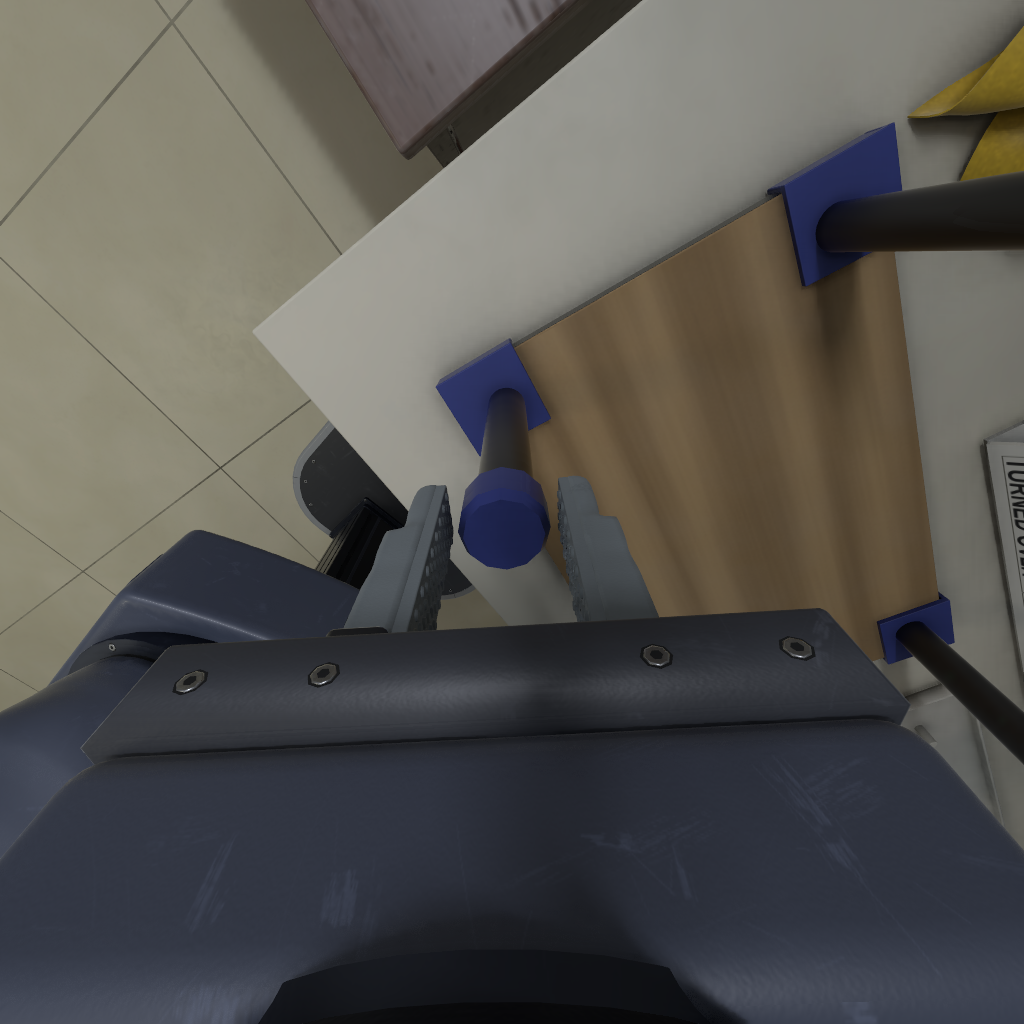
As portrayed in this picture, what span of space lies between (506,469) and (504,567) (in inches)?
1.29

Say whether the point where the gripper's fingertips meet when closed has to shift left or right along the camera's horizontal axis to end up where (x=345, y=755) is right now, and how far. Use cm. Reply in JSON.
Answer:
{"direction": "left", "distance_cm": 1.8}

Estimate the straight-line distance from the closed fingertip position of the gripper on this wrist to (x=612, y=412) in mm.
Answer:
143

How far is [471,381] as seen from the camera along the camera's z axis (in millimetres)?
265

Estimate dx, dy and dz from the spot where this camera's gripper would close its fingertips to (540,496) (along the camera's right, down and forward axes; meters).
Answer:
(0.012, -0.003, -0.014)

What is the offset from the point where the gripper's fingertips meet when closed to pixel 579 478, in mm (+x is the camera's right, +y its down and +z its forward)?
(25, -9, -9)

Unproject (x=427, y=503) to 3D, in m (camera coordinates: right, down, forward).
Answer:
(-0.027, -0.003, 0.146)

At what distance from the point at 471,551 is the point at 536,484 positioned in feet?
0.103

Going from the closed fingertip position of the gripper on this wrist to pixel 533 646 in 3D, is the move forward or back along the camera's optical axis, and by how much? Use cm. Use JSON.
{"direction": "back", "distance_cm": 9.1}

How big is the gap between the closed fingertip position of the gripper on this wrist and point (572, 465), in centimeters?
14.0

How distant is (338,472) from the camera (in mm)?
933

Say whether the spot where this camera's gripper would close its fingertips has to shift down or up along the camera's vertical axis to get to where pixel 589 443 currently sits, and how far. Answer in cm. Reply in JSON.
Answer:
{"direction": "up", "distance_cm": 4.0}

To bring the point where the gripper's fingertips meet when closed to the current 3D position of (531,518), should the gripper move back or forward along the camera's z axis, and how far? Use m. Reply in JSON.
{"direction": "back", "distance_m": 0.021}

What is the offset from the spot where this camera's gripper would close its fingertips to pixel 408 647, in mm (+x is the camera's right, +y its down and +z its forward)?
(-14, 24, -89)

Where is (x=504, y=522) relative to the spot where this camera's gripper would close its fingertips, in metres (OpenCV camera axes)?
(0.000, 0.005, -0.020)

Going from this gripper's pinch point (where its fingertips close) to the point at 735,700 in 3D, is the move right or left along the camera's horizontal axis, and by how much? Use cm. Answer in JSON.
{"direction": "right", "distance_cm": 3.3}

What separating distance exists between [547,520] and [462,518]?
2.7 centimetres

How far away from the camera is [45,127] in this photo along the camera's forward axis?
86.3 cm

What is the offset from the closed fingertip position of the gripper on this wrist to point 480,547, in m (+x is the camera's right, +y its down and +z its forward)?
(-0.007, 0.014, -0.016)

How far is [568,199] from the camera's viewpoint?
240 millimetres
